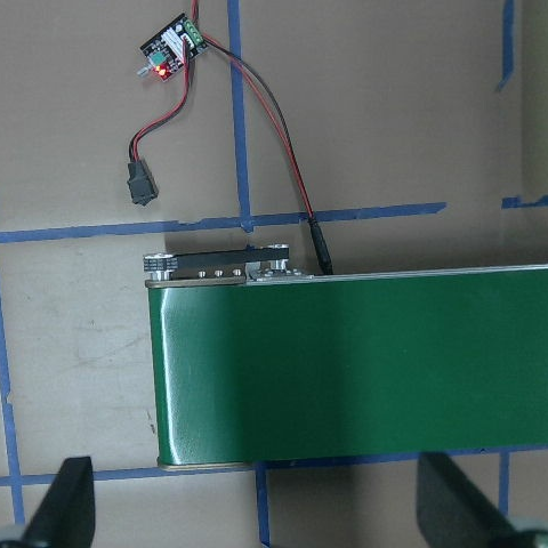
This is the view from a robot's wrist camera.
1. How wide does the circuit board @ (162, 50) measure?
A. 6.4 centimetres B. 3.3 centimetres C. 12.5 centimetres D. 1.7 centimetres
B
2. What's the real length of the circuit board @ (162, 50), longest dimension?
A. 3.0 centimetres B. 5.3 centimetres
B
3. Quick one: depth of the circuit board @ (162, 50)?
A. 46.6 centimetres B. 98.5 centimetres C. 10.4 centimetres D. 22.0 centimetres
A
